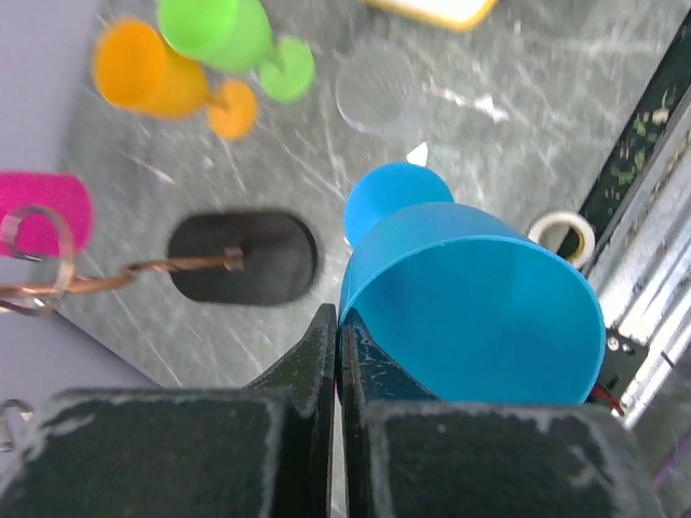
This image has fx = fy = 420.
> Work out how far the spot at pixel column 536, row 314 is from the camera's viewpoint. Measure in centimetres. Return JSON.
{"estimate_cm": 15.9}
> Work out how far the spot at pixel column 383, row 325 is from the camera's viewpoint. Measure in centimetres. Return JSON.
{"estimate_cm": 19.3}
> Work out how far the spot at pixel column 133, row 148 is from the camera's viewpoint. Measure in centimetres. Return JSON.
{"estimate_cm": 60.7}
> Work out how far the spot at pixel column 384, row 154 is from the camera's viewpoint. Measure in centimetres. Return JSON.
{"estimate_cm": 48.3}
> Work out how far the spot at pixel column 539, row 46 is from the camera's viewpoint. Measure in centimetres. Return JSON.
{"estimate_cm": 42.1}
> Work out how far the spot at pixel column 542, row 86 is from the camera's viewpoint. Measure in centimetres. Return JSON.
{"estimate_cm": 42.3}
